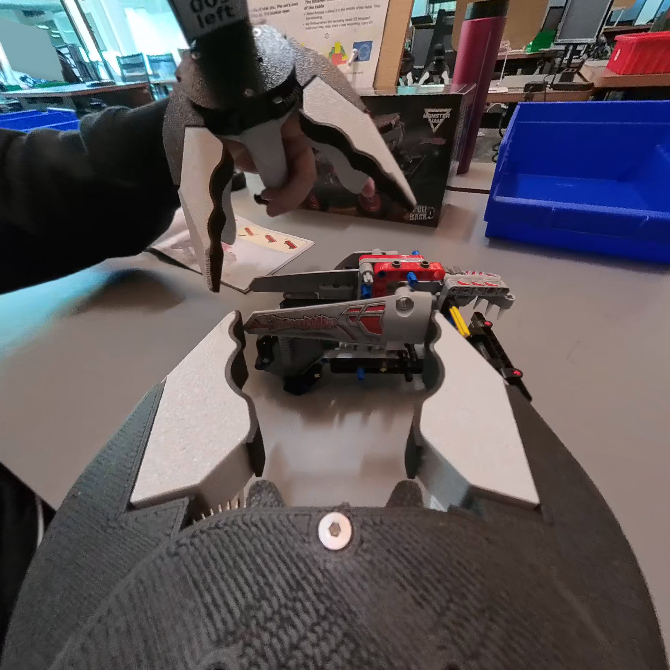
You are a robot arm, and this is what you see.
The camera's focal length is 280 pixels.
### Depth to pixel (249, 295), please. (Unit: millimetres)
300 mm

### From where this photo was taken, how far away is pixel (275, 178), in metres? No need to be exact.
0.23 m

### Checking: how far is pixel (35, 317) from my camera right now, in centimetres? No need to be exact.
29 cm

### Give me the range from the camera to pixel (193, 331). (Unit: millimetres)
266 mm

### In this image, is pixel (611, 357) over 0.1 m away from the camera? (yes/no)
yes

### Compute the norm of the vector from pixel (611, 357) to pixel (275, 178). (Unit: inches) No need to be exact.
12 in

